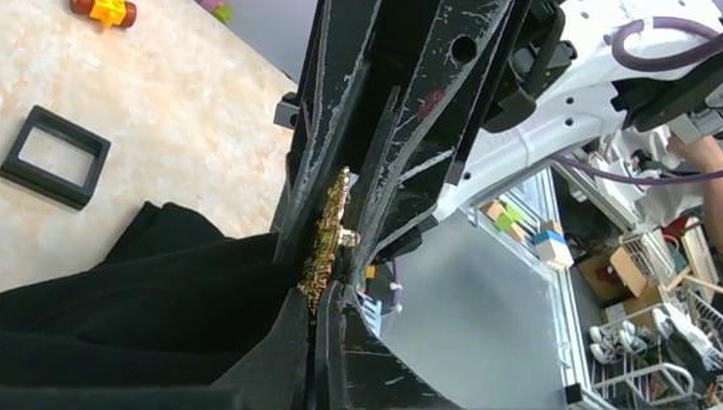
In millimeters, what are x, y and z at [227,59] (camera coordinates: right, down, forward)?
(-171, -184, 705)

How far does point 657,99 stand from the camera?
1.593 ft

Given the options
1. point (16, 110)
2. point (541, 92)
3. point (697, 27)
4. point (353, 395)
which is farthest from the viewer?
point (16, 110)

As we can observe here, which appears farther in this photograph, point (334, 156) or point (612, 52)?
point (612, 52)

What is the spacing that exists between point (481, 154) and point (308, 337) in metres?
0.446

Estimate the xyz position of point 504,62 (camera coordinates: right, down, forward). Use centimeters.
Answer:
(5.2, -5.2, 21.1)

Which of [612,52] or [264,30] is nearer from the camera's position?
[612,52]

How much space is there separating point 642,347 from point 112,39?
2.947 metres

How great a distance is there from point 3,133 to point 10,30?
0.120 m

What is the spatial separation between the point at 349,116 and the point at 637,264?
3.559 metres

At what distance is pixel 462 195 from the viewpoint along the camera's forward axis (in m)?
0.535

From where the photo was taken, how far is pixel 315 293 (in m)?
0.138

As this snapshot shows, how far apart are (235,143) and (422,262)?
309 millimetres

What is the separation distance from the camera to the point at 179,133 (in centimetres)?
58.3

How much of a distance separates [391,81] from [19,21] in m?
0.476

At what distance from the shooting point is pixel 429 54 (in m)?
0.173

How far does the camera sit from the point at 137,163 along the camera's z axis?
1.714 ft

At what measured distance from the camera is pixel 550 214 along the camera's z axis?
1208mm

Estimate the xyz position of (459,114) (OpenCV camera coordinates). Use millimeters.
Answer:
(34, -32, 200)

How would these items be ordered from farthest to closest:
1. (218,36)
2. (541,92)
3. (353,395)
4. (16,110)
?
(218,36), (16,110), (541,92), (353,395)

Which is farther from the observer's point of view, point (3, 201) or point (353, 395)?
point (3, 201)

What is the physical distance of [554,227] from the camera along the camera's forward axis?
3.656 ft

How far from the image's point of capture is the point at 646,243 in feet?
10.852
